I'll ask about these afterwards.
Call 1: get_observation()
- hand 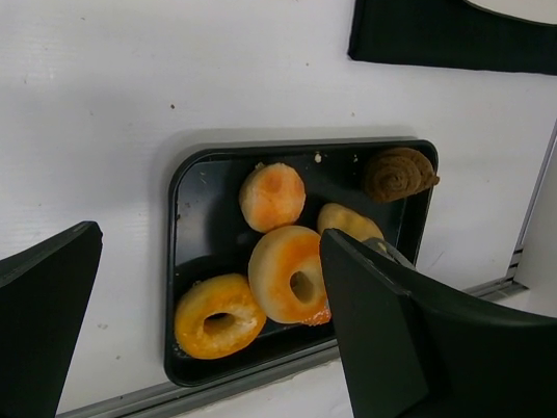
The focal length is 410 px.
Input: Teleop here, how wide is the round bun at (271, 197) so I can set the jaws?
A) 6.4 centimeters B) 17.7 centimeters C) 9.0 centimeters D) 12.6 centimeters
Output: A
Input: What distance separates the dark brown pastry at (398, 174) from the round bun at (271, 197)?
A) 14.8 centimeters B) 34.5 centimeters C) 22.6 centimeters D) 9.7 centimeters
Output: A
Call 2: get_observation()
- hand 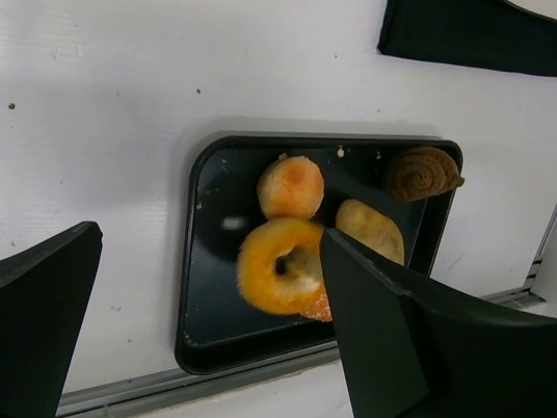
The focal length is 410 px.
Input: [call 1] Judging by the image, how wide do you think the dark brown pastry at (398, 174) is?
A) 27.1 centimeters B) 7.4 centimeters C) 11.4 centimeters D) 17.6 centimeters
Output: B
